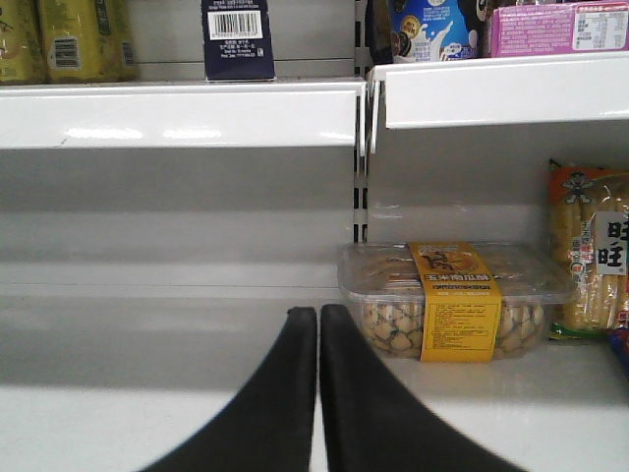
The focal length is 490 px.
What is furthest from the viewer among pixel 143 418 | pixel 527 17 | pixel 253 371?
pixel 253 371

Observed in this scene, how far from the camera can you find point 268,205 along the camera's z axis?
2.071 ft

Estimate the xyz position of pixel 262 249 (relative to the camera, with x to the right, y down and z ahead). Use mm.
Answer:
(-70, 39, 652)

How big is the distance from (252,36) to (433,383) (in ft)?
1.212

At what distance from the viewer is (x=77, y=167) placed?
63.8 cm

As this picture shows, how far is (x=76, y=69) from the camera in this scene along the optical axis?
1.548 feet

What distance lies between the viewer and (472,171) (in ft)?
1.954

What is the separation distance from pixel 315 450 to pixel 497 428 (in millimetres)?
159

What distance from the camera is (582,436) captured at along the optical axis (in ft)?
1.361

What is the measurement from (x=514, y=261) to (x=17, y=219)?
0.647 meters

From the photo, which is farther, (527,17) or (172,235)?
(172,235)

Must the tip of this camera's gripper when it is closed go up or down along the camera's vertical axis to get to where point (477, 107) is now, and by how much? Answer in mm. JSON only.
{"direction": "up", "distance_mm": 83}

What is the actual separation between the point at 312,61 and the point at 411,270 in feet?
0.889

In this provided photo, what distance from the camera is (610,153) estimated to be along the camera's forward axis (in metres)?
0.572

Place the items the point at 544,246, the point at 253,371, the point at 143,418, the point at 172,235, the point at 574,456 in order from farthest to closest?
1. the point at 172,235
2. the point at 544,246
3. the point at 253,371
4. the point at 143,418
5. the point at 574,456

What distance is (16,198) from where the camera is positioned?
659 millimetres

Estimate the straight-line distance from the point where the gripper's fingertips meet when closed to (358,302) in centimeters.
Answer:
38.4

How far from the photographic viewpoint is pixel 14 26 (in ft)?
1.397

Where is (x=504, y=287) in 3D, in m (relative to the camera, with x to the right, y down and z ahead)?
(0.189, 0.068, 0.487)

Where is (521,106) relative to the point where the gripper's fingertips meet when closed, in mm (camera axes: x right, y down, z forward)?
(96, -83, 106)

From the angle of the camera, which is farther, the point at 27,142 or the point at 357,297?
the point at 357,297

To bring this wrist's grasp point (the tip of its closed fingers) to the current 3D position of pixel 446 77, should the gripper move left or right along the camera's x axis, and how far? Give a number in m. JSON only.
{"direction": "right", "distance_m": 0.062}

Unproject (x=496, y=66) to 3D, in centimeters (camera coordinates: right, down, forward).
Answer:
(8.5, -7.2, 22.9)

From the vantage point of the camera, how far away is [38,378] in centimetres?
52.0

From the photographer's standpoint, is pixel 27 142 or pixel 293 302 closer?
pixel 27 142

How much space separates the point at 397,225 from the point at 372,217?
3.3 centimetres

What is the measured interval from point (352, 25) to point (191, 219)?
0.318 meters
